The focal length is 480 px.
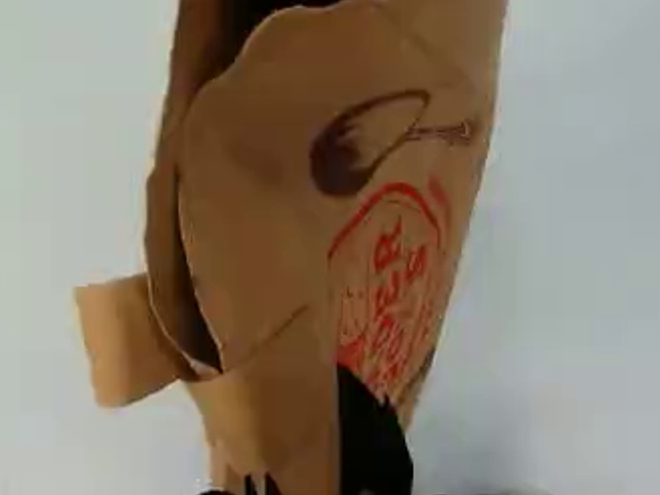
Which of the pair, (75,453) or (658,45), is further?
(75,453)

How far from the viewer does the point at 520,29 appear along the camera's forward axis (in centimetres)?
62.6

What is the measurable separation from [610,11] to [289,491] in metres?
0.714

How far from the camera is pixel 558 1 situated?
623mm

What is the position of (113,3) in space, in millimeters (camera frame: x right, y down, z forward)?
(-267, -298, 623)

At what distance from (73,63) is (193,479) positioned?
0.615 metres

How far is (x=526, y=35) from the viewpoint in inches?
24.76

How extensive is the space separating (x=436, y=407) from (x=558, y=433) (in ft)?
0.633

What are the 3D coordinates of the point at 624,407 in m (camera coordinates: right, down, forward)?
(0.442, 0.241, 0.693)

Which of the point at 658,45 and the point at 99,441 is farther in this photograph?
the point at 99,441

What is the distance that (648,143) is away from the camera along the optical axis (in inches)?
25.49

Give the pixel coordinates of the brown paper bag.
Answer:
[299, 237]

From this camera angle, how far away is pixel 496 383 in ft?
2.266

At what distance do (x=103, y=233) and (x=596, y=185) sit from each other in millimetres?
673

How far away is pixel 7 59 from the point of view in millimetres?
633

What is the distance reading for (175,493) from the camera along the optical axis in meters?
0.719

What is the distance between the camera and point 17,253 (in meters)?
0.671
